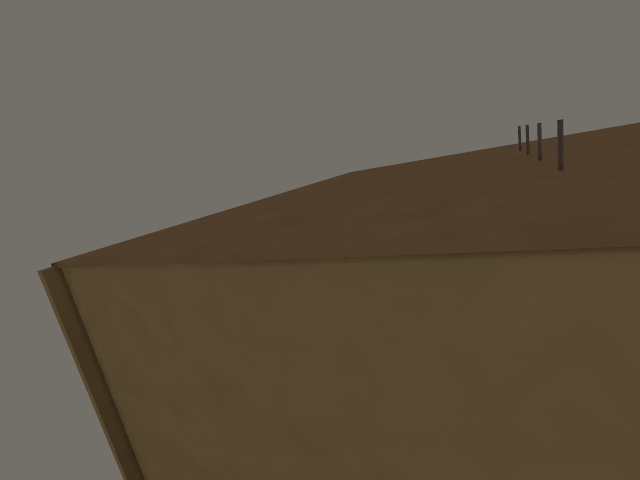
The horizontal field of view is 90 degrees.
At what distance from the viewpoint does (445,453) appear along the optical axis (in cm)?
136.7

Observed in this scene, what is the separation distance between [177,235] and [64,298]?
2.968 feet

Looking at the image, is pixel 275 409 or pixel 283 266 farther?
pixel 275 409

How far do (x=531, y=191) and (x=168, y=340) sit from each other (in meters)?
2.258

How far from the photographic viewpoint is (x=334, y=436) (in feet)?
5.346

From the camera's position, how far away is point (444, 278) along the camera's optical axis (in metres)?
1.151

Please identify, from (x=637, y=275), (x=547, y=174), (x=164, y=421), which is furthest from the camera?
(x=164, y=421)

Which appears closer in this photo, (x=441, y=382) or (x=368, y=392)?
(x=441, y=382)

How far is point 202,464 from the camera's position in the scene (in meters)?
2.297

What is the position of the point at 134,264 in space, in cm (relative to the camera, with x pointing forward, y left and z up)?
(191.6, 110.9, -14.6)

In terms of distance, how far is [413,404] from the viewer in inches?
53.74

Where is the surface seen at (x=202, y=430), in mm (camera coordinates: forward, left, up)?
(2164, 793, -1286)

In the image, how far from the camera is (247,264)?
154.6cm

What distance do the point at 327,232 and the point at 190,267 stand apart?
772 mm

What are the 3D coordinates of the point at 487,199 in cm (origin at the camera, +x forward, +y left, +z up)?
(165.1, -86.3, 20.9)

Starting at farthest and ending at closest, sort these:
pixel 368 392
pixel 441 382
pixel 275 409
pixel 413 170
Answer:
pixel 413 170 → pixel 275 409 → pixel 368 392 → pixel 441 382

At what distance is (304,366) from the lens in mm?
1578

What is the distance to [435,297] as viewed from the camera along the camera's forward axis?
1186 millimetres

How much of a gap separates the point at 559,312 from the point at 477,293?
9.42 inches

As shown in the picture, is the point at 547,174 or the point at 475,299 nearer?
the point at 475,299

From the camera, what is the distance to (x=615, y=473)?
1090mm

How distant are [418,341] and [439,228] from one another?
0.457 m

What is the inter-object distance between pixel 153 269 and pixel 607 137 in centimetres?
497.0
